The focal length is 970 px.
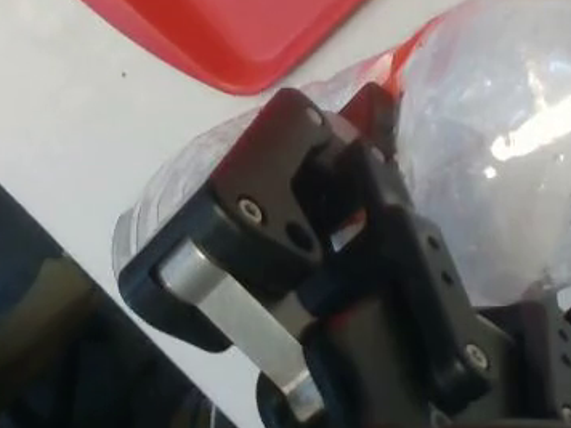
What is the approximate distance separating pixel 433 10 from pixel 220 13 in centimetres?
12.0

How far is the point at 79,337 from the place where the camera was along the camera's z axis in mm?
2034

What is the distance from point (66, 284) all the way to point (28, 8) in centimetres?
142.7

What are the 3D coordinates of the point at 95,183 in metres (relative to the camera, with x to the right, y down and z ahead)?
(-0.126, -0.020, 0.653)

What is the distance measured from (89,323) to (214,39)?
1579 mm

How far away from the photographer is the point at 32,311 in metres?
1.908

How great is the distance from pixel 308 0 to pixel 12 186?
0.294 m

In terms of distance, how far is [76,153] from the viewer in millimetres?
645

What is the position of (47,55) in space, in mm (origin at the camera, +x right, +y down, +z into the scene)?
(-146, -97, 612)

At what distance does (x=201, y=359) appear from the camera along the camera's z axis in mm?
696

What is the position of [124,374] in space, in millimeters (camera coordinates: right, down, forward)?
(-350, 348, 2098)

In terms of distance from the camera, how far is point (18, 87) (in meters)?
0.639

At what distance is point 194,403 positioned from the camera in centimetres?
189.3

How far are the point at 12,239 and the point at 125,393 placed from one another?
419mm

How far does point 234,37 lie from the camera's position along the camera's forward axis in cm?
53.4

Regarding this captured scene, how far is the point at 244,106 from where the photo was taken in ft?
1.830

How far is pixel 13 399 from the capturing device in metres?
1.854

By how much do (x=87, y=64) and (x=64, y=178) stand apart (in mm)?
97
